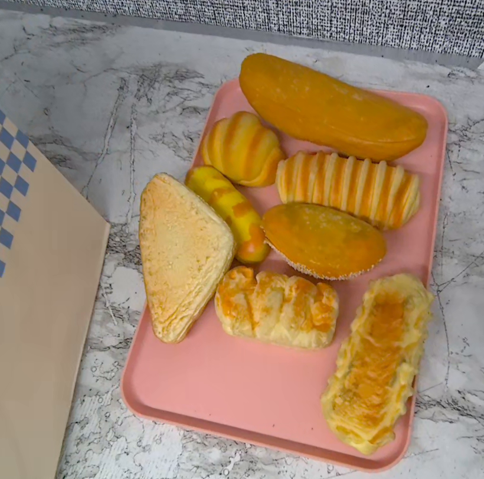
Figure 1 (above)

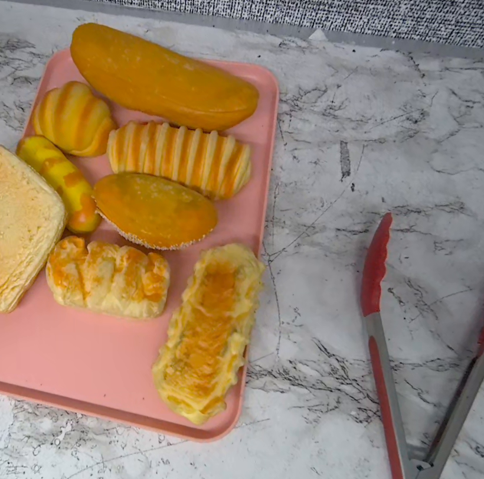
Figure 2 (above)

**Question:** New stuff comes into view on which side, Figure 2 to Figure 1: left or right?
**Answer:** Left.

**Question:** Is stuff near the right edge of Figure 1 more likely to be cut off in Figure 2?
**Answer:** No.

